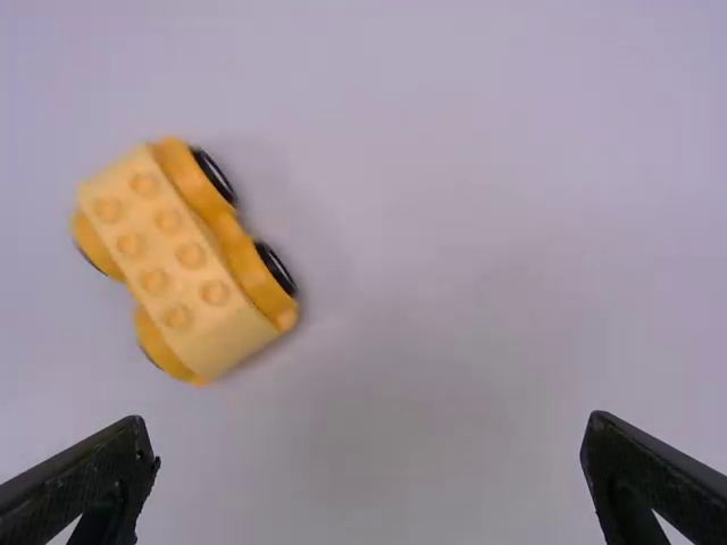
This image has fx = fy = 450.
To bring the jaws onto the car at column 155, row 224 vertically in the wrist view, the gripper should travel 2 cm up.
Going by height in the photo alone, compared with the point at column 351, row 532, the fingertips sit higher.
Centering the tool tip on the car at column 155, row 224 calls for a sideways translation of 8 cm to the left.
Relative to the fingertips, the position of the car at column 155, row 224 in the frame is higher.
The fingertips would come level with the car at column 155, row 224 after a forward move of 8 cm.
